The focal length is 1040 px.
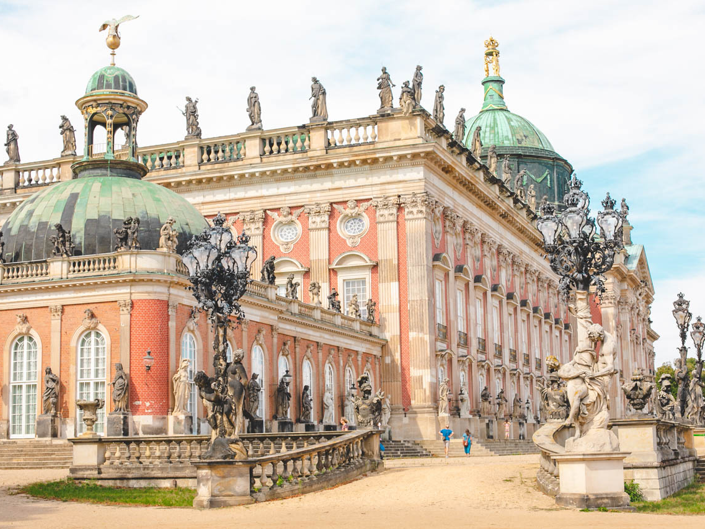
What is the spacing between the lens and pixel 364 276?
4584 centimetres

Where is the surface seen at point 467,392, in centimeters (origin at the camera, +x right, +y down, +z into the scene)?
(539, 601, 4906)

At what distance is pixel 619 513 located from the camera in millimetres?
17712

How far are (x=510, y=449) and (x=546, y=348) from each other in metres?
19.3

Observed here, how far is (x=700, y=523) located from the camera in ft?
54.5

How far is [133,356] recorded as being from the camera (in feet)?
101

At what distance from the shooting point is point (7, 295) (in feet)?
107

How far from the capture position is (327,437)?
26.8 meters

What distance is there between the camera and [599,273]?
70.3 feet

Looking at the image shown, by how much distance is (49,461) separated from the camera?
93.6 feet

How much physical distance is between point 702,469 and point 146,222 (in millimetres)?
19346

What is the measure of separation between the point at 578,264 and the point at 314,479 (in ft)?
23.5

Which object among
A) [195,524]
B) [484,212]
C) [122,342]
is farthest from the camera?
[484,212]

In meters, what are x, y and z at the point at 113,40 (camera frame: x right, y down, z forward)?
(-9.37, -8.82, 41.15)

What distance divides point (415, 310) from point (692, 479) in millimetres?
17687

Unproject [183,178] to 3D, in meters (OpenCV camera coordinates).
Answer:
(-7.88, -4.00, 48.91)

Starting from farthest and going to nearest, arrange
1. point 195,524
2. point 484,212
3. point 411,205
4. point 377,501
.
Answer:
point 484,212, point 411,205, point 377,501, point 195,524

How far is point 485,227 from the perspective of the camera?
180ft

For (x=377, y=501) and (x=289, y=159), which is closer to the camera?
(x=377, y=501)

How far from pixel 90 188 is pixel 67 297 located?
5.88 metres

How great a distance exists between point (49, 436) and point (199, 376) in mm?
12065

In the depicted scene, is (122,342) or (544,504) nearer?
(544,504)

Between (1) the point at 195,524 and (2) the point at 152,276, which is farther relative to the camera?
(2) the point at 152,276
